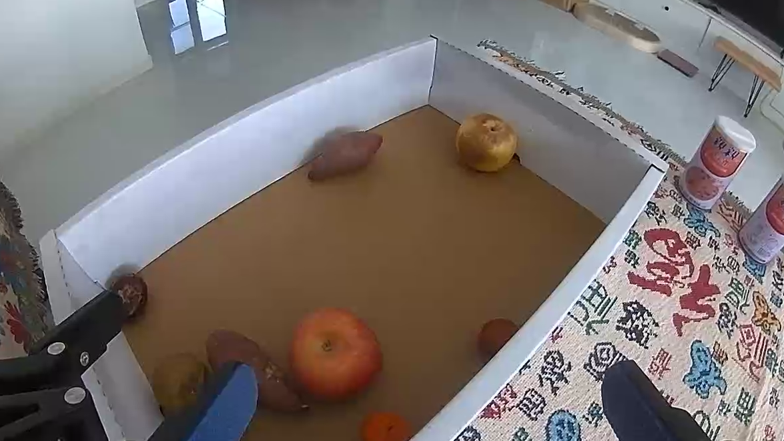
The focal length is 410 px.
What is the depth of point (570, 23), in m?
2.180
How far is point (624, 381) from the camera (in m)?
0.093
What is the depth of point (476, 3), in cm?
219.4
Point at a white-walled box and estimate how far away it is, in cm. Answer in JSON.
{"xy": [604, 170], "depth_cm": 38.3}
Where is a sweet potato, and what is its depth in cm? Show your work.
Location: (347, 152)
Edge pixels: (310, 162), (381, 144)
Size in pixels = sqrt((381 - 310)**2 + (162 - 144)**2) = 73 px
True size ~ 7.8 cm
Depth = focal length * true size / size in pixels = 410 * 7.8 / 73 = 43.8 cm
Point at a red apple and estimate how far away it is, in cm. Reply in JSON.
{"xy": [337, 357], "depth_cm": 25.5}
